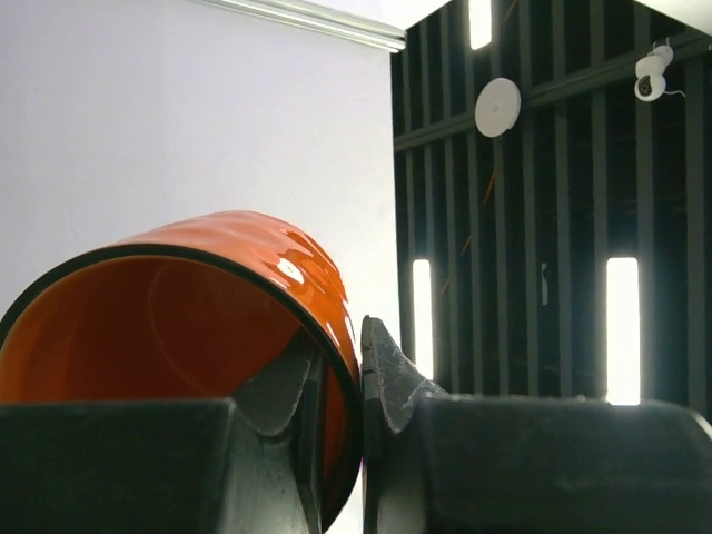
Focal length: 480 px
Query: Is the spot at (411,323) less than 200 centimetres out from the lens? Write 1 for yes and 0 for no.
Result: 0
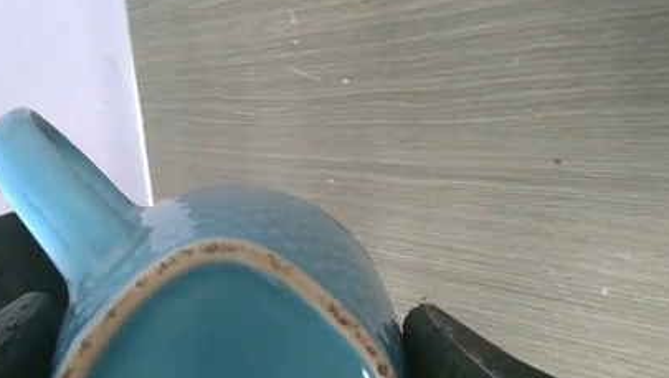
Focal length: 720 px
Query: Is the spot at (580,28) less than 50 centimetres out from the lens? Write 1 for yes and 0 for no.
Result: 1
